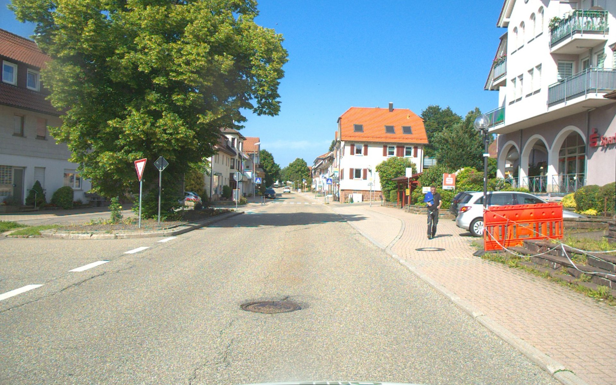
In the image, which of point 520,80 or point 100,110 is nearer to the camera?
point 100,110

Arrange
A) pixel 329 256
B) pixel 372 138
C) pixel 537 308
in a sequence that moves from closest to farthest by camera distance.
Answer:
pixel 537 308 → pixel 329 256 → pixel 372 138

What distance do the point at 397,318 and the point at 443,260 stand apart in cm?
594

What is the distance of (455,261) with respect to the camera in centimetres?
1181

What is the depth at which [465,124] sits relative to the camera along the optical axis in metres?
39.2

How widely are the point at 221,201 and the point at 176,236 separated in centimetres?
4546

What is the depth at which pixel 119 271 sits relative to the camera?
10.2m

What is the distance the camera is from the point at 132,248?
14512mm

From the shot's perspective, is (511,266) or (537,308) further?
(511,266)

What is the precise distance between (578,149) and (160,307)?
29.5 m

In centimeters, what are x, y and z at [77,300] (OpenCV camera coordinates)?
(-340, 152, 747)

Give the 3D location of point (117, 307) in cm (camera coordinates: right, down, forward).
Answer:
(-265, 152, 701)

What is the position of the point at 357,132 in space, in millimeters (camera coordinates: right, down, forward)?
(5529, -6752, 65028)

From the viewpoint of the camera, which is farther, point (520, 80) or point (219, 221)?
point (520, 80)

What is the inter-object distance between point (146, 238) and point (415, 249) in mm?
8828

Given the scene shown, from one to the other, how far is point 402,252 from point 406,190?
32737 mm

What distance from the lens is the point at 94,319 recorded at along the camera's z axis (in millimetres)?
6294

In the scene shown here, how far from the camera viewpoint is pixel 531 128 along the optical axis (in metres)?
31.6

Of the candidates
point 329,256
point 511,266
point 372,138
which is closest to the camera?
point 511,266

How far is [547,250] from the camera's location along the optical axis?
1034cm

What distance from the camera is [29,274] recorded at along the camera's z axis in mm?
9777

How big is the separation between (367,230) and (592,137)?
11.8m

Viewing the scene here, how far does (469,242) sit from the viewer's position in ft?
53.6
